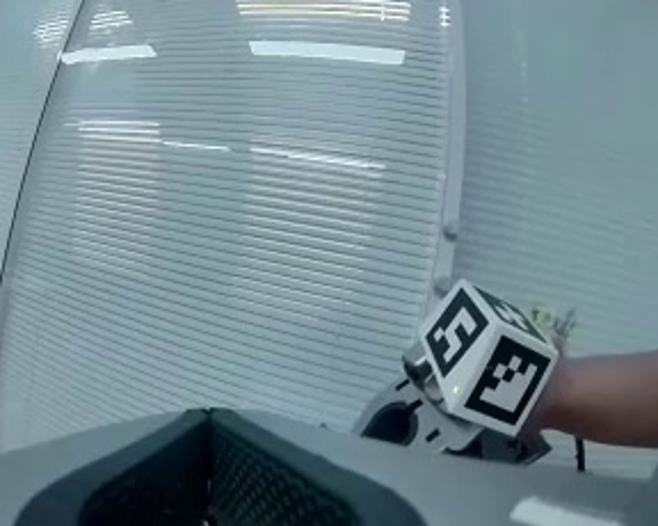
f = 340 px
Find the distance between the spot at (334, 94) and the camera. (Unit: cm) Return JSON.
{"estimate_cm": 74.0}
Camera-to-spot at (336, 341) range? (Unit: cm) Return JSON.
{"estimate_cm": 71.0}
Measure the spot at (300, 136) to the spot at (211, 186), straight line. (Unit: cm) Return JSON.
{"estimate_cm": 22.8}
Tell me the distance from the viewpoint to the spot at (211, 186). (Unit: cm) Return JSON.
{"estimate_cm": 72.6}
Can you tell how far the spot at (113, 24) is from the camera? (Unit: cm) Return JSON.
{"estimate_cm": 75.5}
